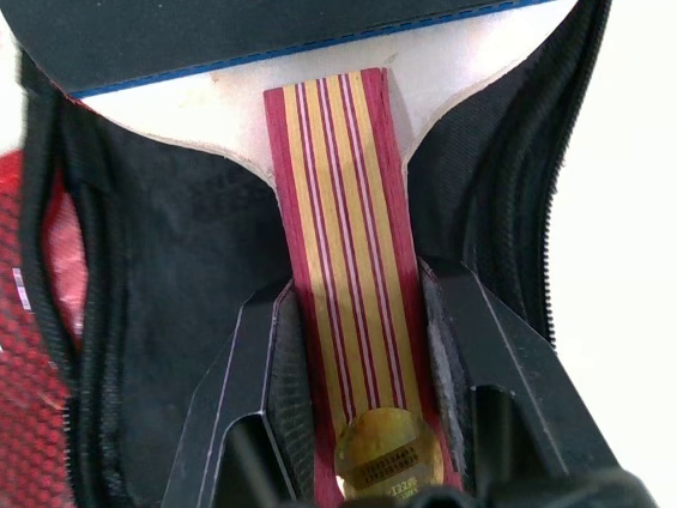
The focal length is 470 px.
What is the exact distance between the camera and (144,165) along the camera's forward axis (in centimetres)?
13.1

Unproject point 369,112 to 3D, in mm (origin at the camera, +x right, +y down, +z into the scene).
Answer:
(6, -28, 93)

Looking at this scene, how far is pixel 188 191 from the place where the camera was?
0.418 ft

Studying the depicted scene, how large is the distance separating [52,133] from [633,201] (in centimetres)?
16.5

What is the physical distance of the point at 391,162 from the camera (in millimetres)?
91

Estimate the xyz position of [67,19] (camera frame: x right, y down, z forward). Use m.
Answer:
(-0.057, -0.050, 0.098)

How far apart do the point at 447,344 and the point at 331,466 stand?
35 mm

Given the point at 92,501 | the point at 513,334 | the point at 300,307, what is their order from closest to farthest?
1. the point at 513,334
2. the point at 300,307
3. the point at 92,501

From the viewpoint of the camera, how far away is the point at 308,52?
9.8cm

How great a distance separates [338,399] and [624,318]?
3.47 inches

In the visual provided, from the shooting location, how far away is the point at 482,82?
100 mm

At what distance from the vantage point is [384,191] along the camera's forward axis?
0.090 meters

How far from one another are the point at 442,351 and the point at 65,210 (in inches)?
4.48

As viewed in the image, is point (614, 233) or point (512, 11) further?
point (614, 233)

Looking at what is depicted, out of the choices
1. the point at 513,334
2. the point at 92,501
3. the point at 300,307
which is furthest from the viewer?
the point at 92,501

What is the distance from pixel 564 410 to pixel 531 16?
0.262 ft

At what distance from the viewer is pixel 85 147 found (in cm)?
13.3

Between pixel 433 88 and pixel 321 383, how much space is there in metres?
0.064

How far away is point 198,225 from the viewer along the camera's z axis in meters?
0.126

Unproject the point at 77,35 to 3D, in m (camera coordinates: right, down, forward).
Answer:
(-0.056, -0.047, 0.098)

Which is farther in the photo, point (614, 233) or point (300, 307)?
point (614, 233)

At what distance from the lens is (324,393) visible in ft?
0.284

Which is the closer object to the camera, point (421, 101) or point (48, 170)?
point (421, 101)
